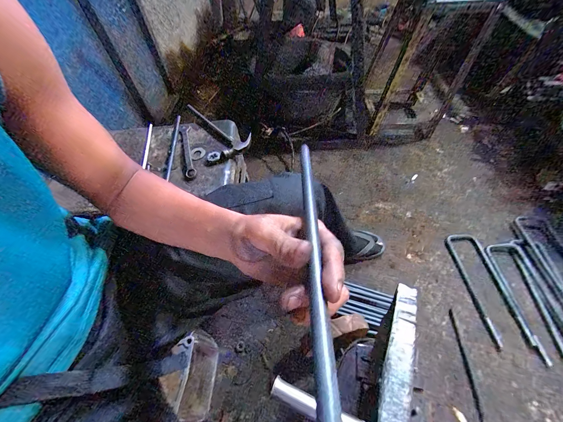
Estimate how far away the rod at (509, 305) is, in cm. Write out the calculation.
Endpoints: (469, 235), (546, 367)
Physical size ≈ 50.1 cm
Size in pixels = √((546 − 469)² + (367 − 235)²) = 153 px
Focal length ≈ 250 px
Distance from the camera = focal length × physical size ÷ size in pixels = 250 × 50.1 ÷ 153 = 81.9 cm
